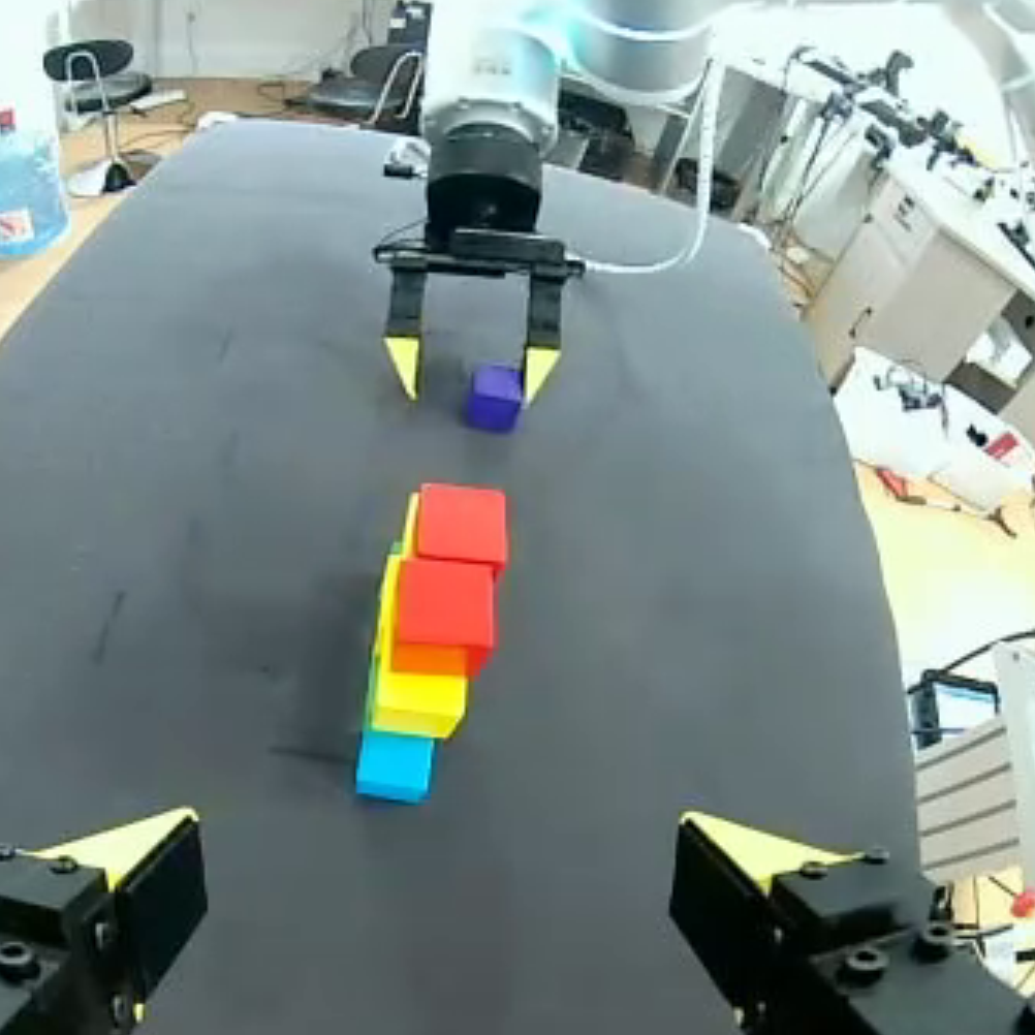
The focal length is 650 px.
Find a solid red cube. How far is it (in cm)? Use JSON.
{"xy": [463, 522], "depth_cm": 23.0}
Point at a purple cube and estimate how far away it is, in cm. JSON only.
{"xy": [500, 382], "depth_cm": 39.5}
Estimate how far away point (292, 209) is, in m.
0.512
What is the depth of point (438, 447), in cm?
39.6
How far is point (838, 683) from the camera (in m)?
0.361
